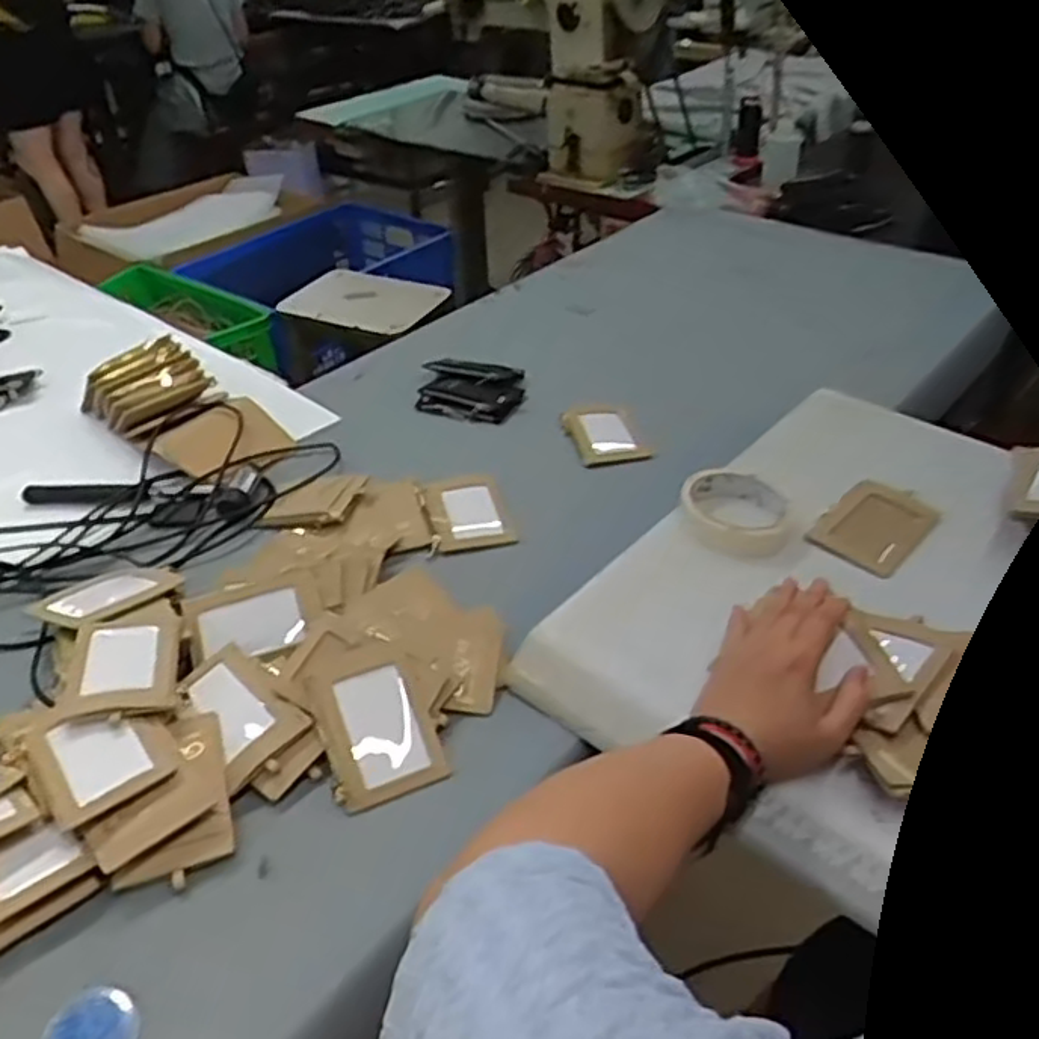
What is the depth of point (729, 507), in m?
0.768
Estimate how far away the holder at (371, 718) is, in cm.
63.4
